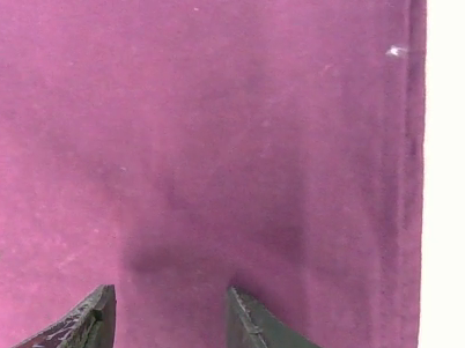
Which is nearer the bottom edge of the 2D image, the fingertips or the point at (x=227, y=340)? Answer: the point at (x=227, y=340)
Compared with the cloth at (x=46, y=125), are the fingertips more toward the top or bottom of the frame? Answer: bottom
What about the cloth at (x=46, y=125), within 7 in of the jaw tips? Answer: yep
